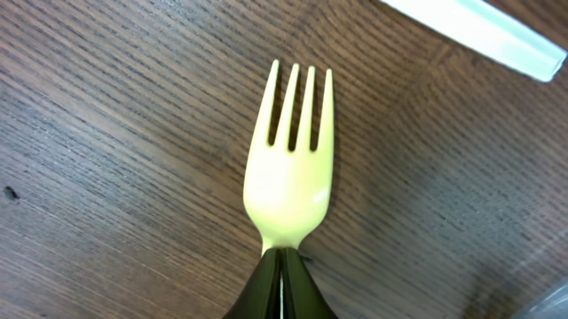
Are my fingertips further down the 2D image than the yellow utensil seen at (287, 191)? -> yes
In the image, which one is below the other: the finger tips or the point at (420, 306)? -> the point at (420, 306)
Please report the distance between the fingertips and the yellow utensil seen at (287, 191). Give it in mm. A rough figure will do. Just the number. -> 25
